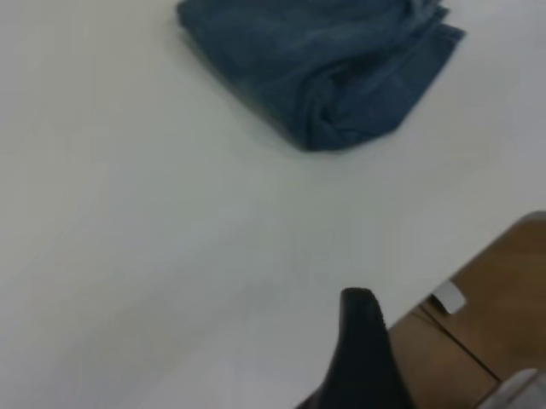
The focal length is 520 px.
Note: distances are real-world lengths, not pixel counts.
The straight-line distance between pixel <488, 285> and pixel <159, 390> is 935 millimeters.
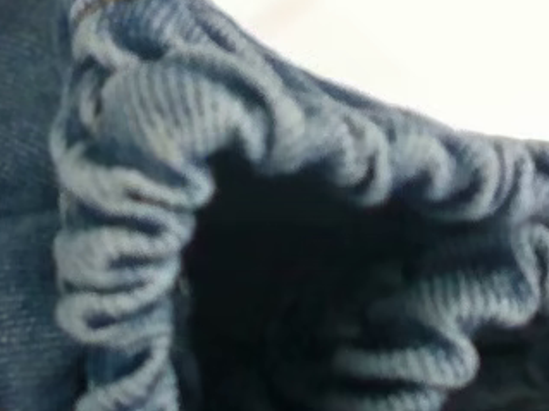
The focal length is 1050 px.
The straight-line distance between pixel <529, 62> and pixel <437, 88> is 59 millimeters.
